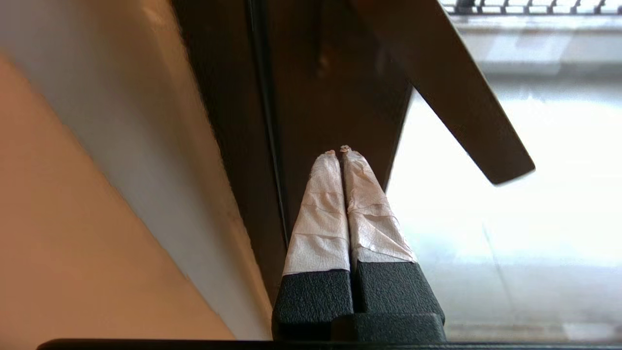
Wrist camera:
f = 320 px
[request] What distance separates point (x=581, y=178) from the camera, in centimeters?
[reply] 141.4 centimeters
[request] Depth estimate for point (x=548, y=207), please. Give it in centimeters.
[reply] 132.4 centimeters
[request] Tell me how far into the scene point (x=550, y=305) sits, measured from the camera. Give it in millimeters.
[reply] 1100 millimeters
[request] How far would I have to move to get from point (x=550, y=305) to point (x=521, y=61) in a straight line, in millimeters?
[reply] 1450 millimeters
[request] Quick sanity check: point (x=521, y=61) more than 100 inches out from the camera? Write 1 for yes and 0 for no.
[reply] 0
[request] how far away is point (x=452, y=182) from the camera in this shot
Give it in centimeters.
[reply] 141.4 centimeters
